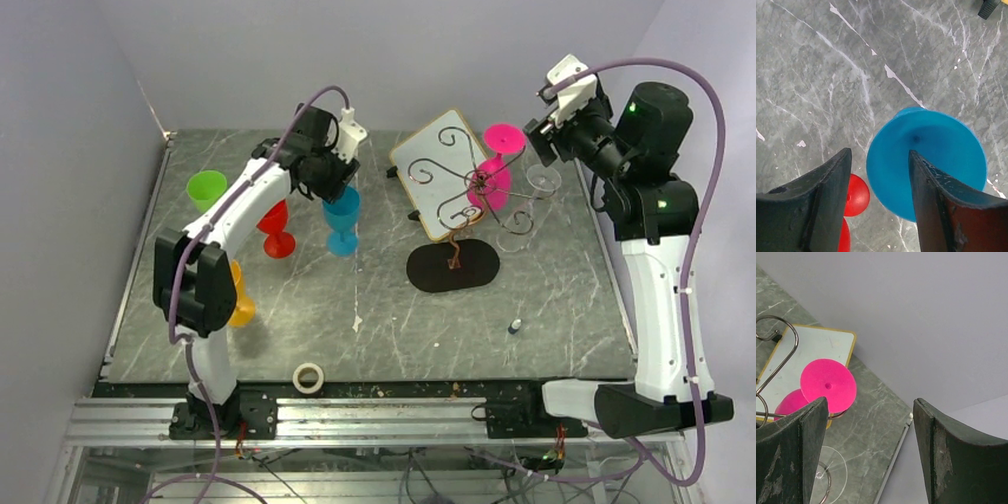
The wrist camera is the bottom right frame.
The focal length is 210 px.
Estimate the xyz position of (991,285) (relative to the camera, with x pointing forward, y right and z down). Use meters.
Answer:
(0.431, 0.230, -0.194)

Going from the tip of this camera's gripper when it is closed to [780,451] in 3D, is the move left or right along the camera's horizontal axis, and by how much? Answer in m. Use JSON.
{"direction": "left", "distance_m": 0.034}

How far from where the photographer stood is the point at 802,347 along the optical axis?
1.850 feet

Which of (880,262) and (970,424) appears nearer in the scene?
(880,262)

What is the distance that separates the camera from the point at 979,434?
79 mm

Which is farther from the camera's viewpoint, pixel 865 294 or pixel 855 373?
pixel 855 373

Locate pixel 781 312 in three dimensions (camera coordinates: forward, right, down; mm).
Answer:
(641, -318, -206)

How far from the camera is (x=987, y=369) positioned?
1.804ft

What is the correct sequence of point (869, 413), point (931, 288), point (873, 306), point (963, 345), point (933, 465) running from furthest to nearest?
point (869, 413) → point (873, 306) → point (963, 345) → point (931, 288) → point (933, 465)

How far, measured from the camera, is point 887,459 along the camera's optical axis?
0.663 metres

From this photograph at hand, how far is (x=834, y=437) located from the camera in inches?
23.14

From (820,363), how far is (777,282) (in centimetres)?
57.3

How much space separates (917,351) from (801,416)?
1.778 ft

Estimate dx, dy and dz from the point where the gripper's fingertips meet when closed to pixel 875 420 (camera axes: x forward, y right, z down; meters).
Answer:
(0.546, -0.015, 0.126)

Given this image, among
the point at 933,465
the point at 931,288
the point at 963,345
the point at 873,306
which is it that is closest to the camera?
the point at 933,465

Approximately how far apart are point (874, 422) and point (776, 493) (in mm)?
624

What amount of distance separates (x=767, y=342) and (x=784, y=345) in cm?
6.1

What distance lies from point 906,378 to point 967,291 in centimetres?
33.7

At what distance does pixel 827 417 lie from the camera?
149 millimetres

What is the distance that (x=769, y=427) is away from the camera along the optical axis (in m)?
0.095

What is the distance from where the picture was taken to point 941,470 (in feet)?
0.275

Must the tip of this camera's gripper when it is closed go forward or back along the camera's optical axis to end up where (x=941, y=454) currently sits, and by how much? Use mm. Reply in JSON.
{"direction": "back", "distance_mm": 67}

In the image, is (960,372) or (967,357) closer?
(967,357)

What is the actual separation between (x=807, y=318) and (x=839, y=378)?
49.6 centimetres

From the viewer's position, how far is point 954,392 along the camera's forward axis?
2.126 ft

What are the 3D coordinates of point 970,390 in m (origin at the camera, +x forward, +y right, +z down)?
(0.615, 0.264, 0.038)

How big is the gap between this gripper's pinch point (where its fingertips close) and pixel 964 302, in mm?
425
